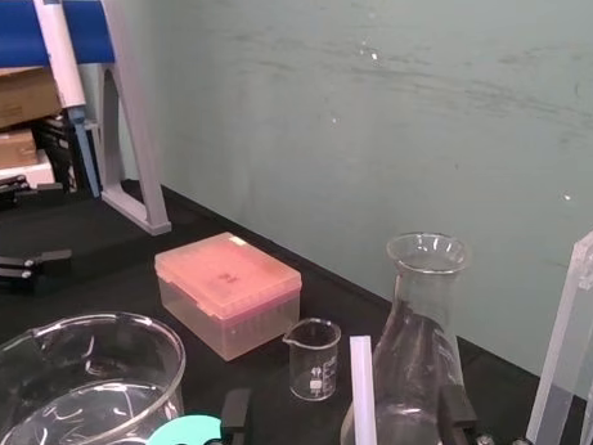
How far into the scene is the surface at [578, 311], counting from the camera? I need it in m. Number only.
0.199
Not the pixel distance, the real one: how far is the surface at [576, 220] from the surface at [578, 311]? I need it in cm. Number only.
46.2
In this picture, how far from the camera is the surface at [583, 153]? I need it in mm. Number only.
573
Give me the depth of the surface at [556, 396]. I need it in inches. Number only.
8.7
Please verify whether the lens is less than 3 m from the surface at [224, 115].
Yes
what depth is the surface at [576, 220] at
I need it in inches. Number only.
23.6
